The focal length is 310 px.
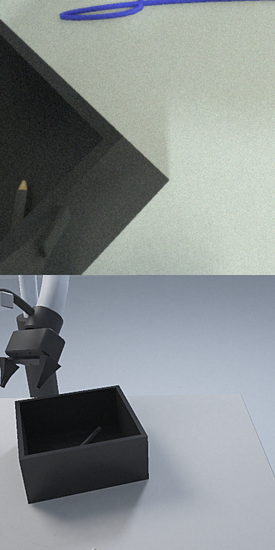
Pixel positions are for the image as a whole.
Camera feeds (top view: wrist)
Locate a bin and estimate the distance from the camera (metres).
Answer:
(12,141), 0.268 metres

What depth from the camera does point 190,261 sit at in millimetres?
180

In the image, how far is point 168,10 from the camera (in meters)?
0.268

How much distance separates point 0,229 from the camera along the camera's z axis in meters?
0.237

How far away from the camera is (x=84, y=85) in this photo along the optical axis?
0.268 m

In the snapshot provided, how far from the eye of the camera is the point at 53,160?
0.801 feet

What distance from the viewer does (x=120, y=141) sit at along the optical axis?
0.145 meters

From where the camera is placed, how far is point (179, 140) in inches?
8.41

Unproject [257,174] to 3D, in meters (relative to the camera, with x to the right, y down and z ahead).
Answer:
(0.074, 0.023, 0.183)

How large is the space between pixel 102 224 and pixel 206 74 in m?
0.128

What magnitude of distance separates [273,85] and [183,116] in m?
0.067

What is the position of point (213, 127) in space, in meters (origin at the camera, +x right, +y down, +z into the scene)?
(0.052, -0.007, 0.207)

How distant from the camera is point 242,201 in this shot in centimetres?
18.1
